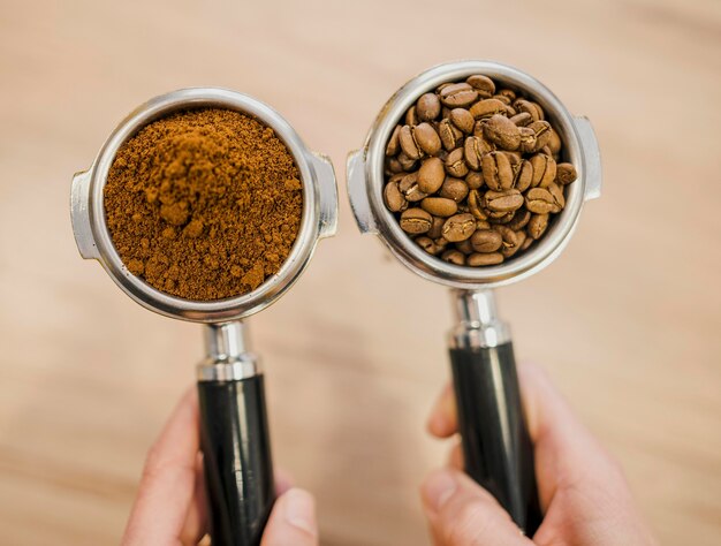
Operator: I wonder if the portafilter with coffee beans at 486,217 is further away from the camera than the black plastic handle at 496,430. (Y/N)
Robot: N
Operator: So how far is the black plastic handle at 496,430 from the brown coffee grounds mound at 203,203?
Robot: 12.9 cm
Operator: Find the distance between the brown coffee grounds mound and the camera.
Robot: 24.6 cm
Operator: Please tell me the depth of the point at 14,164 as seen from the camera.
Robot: 37.3 cm
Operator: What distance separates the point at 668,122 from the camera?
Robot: 39.4 cm
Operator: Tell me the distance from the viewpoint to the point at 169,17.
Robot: 38.5 cm
